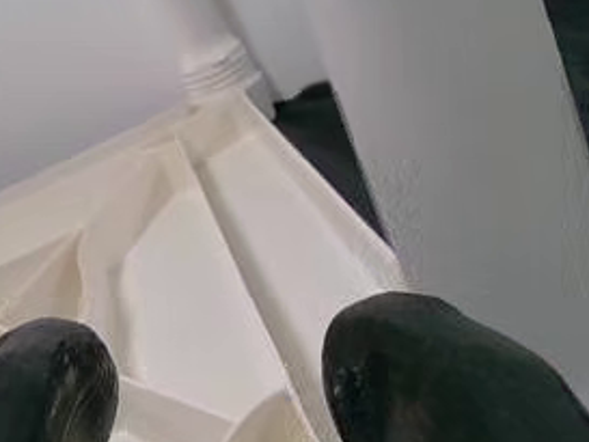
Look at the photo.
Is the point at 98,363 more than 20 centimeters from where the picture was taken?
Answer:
Nope.
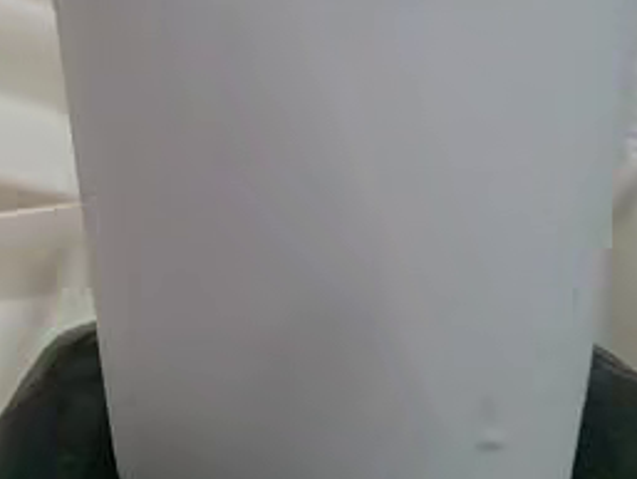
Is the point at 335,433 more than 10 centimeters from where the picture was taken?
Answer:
Nope.
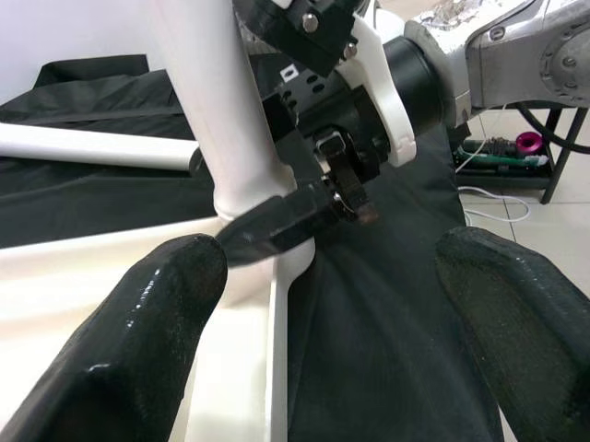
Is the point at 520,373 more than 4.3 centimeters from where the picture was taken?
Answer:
Yep.
